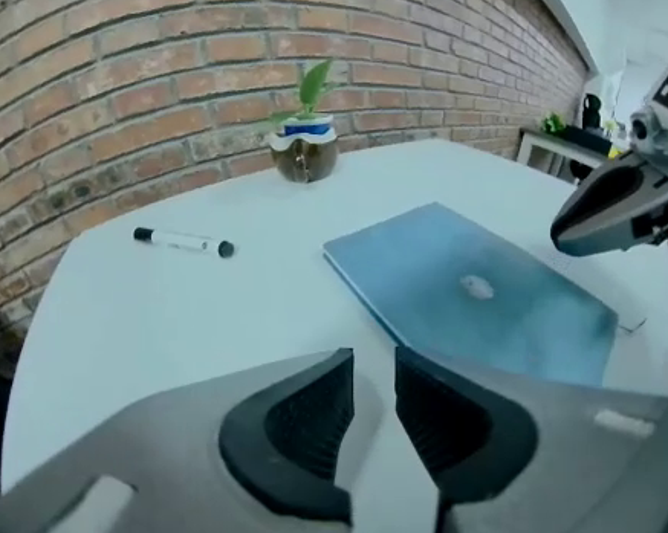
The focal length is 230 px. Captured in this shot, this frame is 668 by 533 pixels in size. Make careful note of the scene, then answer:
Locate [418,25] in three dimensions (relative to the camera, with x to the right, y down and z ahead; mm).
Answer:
(195, -634, 386)

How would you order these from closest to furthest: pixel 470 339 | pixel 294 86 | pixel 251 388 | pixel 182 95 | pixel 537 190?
pixel 251 388, pixel 470 339, pixel 537 190, pixel 182 95, pixel 294 86

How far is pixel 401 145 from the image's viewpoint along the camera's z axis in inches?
18.34

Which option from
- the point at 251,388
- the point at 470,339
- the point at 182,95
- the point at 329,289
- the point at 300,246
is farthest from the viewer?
the point at 182,95

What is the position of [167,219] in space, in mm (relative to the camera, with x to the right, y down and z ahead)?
(-220, -55, 275)

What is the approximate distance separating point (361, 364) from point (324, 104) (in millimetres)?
528

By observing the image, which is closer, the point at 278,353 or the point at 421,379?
the point at 421,379

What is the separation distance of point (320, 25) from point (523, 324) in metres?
0.596

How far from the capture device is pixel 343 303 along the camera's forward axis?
0.531 feet

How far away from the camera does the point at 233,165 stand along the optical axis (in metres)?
0.445

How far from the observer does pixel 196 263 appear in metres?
0.205

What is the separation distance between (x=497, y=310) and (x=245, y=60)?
0.539 meters

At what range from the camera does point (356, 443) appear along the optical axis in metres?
0.097

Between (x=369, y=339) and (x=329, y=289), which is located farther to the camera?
(x=329, y=289)

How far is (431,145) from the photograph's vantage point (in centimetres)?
46.5

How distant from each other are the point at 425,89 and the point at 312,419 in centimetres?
77.1

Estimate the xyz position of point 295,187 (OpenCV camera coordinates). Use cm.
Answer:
(-5.6, -11.0, 31.5)

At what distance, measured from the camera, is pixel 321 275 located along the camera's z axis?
0.602 ft

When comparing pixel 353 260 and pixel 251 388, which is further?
pixel 353 260

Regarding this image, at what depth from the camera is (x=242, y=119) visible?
0.399 metres

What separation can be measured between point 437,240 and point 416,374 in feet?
0.447

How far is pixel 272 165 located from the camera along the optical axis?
485mm

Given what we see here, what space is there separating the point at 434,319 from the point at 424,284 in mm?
29
